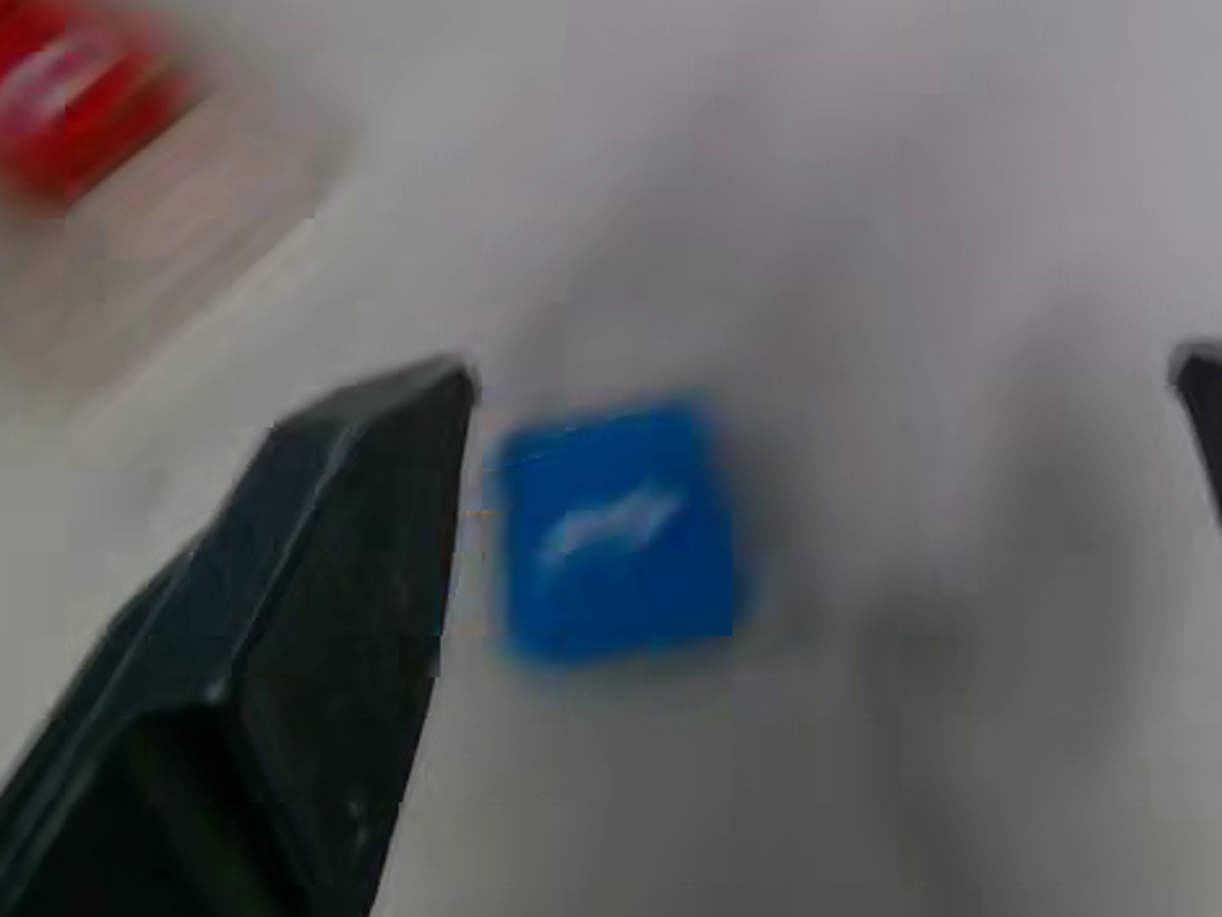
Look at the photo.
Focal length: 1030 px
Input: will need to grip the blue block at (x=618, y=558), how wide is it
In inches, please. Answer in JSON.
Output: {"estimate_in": 1.2}
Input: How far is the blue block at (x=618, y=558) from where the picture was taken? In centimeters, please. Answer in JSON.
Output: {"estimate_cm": 12.8}
